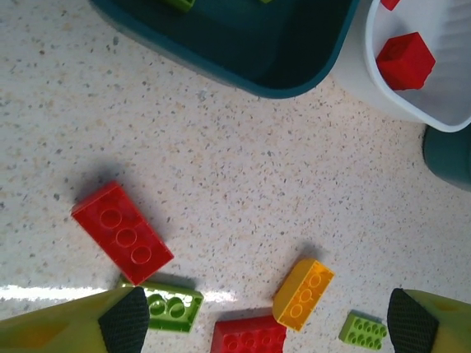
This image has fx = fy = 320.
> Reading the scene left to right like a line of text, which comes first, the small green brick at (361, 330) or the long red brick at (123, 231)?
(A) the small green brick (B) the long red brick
B
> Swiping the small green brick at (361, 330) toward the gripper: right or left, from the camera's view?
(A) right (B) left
B
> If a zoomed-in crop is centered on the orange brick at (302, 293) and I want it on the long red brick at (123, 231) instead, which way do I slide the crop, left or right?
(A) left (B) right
A
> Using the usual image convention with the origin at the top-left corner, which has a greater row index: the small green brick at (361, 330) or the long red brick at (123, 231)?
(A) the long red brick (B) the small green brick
B
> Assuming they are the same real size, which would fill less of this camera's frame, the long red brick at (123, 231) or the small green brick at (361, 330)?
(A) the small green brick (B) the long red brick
A
